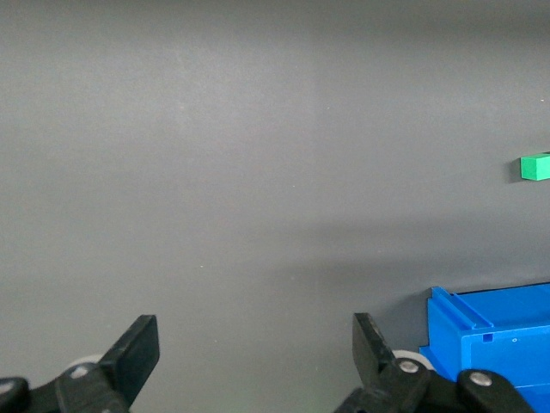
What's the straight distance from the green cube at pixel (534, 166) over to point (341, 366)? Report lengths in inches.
I get 18 inches.
